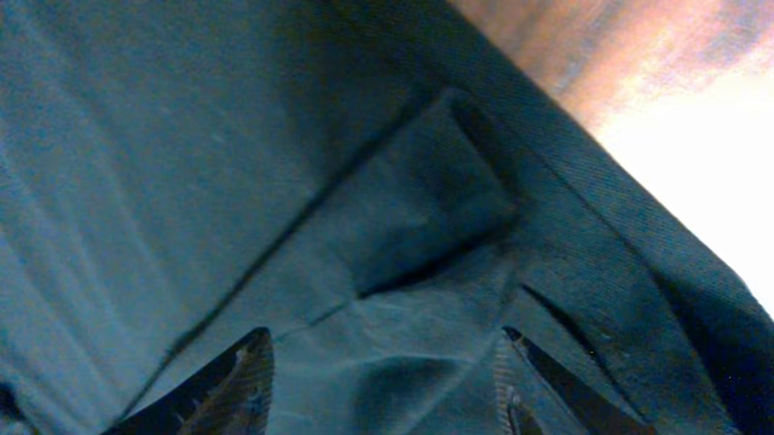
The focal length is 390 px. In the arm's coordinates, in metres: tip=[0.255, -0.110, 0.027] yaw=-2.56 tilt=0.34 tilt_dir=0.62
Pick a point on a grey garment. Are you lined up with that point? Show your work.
Grey garment: at (202, 116)
Where the gripper would land: (425, 271)
Error right in the image: about -0.084 m
Error up in the image: about 0.045 m
Image right, in the arm's axes = (cos(yaw), sin(yaw)) = (cos(-2.56), sin(-2.56)) = (-0.836, -0.549)
Image up, in the arm's axes = (-sin(yaw), cos(yaw)) = (0.549, -0.836)
Move = error right * image right + error up * image up = -0.084 * (-0.836, -0.549) + 0.045 * (0.549, -0.836) = (0.095, 0.008) m
Target = tip + move = (0.255, -0.110) + (0.095, 0.008) = (0.350, -0.102) m
Length of the move = sqrt(0.095^2 + 0.008^2) = 0.095 m
Lined up (within 0.02 m)? 0.095 >= 0.02, so no
